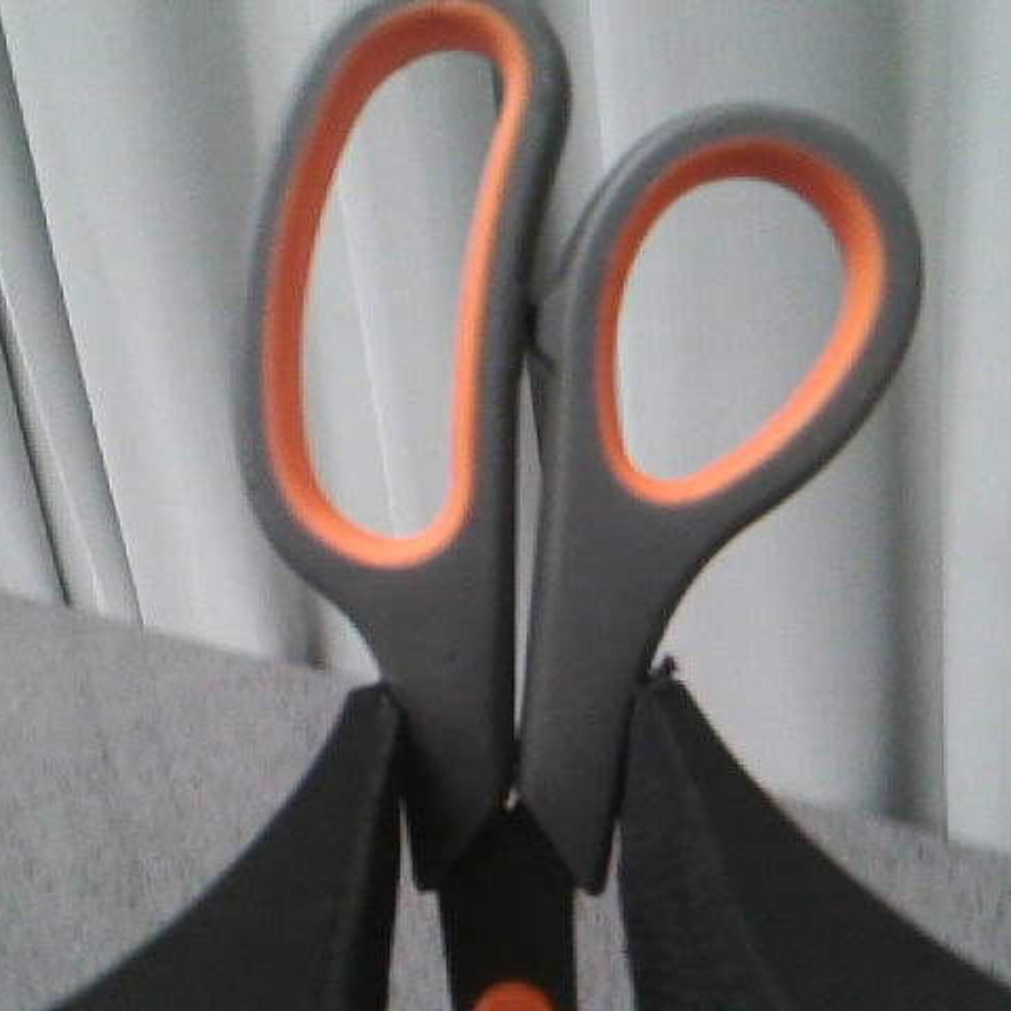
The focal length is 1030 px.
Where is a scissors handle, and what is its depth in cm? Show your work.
Pixel: (428, 595)
Endpoints: (241, 423), (514, 445)
Apparent size = √((514 - 241)² + (445 - 423)²) = 274 px
True size ≈ 3.4 cm
Depth = focal length · true size / apparent size = 1030 · 3.4 / 274 = 12.8 cm
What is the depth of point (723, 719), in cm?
42.1
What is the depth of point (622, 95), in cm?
35.2
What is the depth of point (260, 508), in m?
0.13
